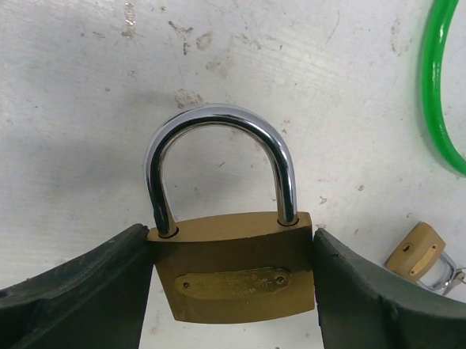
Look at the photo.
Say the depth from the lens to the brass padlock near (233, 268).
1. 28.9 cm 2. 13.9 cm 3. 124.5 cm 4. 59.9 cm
2. 13.9 cm
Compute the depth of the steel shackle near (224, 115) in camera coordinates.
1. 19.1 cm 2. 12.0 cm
2. 12.0 cm
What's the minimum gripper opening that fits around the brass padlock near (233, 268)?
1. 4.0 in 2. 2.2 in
2. 2.2 in
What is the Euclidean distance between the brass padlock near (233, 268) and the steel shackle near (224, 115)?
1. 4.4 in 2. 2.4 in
2. 2.4 in
